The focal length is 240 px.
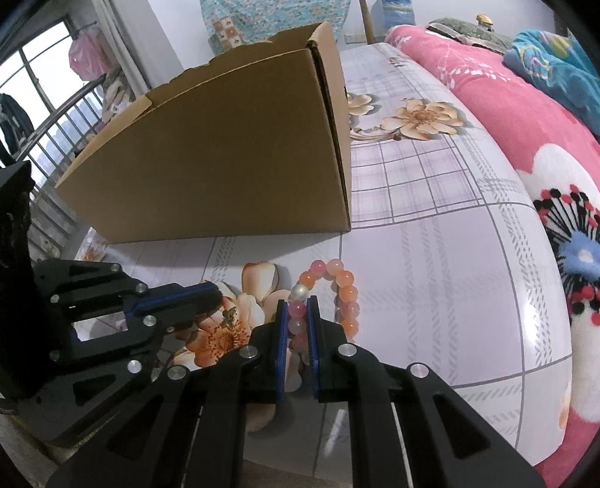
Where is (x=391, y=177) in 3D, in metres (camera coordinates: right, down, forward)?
(0.069, -0.050, 0.162)

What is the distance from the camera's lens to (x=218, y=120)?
0.088m

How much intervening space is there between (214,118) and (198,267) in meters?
0.118

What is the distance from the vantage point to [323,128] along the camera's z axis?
0.089 m

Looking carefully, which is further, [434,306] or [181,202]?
[181,202]

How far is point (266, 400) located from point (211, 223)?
13.1 centimetres

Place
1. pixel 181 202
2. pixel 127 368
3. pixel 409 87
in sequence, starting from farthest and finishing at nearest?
pixel 409 87 > pixel 181 202 > pixel 127 368

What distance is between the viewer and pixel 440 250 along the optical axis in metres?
0.115

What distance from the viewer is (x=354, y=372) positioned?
0.068 metres

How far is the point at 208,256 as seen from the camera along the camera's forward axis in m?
0.174

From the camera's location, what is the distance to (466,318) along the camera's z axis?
89mm

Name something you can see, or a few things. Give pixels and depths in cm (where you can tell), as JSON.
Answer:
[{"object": "charm", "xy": [230, 315], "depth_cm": 14.1}, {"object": "pink flowered blanket", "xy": [526, 122]}]

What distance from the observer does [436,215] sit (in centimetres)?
12.7

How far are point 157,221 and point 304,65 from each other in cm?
16.6

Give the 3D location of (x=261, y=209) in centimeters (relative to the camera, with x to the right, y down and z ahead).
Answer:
(-2.4, -2.1, 14.2)

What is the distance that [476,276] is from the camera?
9.7 centimetres

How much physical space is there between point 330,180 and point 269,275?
7.3 centimetres

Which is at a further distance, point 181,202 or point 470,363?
point 181,202
